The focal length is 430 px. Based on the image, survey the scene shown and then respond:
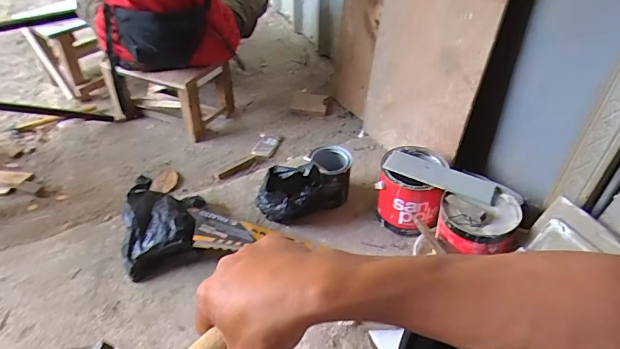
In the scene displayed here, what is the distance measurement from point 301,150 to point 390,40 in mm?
420

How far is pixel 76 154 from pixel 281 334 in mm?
1254

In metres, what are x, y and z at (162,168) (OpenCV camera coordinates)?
(-0.422, -0.018, 1.230)

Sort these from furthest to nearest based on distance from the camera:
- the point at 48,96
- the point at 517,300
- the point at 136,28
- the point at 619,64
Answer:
the point at 48,96
the point at 136,28
the point at 619,64
the point at 517,300

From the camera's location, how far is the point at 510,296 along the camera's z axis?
0.860ft

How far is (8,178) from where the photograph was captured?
1.19 m

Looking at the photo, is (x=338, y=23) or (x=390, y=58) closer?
(x=390, y=58)

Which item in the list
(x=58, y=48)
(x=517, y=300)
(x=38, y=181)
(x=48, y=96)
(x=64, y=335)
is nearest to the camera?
(x=517, y=300)

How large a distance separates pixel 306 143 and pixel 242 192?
312 mm

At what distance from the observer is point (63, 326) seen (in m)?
0.84

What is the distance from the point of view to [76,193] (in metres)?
1.19

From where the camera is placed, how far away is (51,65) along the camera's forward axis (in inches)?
57.36

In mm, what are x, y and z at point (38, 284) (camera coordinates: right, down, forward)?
(-571, 233, 905)

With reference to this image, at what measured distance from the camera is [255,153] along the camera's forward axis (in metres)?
1.27

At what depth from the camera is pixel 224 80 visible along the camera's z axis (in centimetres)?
133.7

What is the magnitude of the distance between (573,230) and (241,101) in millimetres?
1102

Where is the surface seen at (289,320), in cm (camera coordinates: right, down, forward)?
(-1.2, 9.0, 26.5)

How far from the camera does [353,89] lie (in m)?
1.48

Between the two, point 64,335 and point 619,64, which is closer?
point 619,64

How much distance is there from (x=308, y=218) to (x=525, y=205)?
1.624ft

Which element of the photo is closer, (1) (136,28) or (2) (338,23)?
(1) (136,28)

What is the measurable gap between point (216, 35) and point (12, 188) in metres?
0.69

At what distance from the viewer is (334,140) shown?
1.35 m
